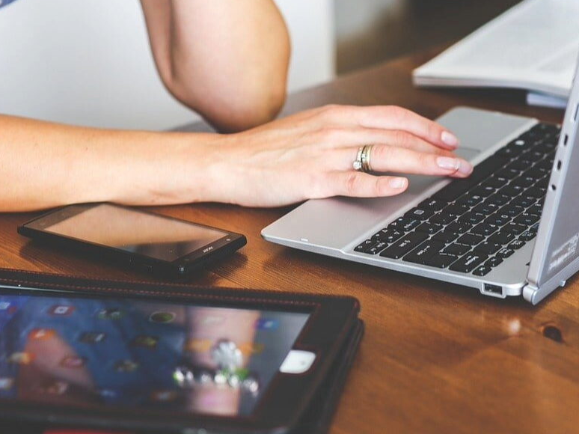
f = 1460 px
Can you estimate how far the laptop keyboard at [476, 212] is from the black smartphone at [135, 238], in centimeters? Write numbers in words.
nineteen centimetres
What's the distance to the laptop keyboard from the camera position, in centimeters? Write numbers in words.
eighty-three centimetres
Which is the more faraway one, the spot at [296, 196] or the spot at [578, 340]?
the spot at [296, 196]
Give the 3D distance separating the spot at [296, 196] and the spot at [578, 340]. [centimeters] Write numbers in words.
twenty-one centimetres
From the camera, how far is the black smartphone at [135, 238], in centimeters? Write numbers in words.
eighty-two centimetres
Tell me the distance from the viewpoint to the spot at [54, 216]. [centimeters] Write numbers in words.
eighty-four centimetres
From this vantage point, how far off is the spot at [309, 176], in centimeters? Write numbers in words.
eighty-six centimetres
